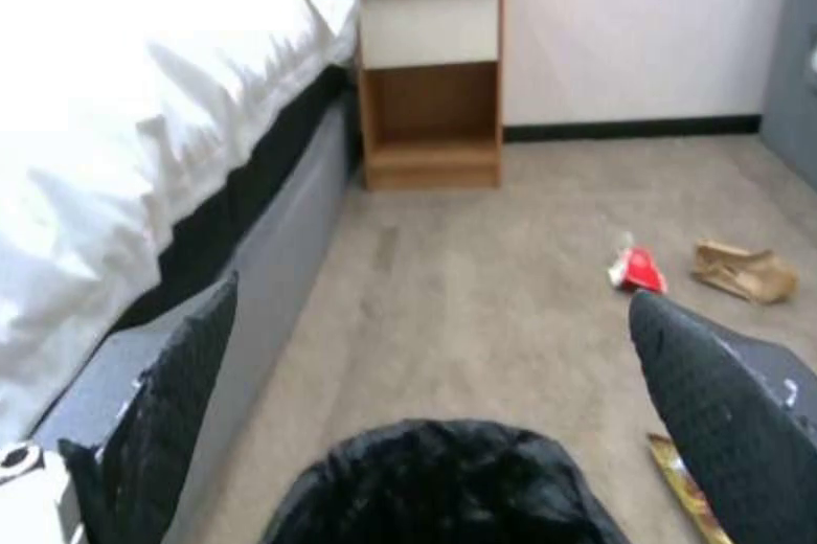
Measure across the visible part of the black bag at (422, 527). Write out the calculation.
Actual size ≈ 23.4 cm
Endpoints: (269, 526), (618, 530)
Size in pixels = √((618 − 269)² + (530 − 526)²) = 349 px
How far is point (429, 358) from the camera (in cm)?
93.8
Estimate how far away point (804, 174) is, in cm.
134.8
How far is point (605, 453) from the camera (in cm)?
75.0
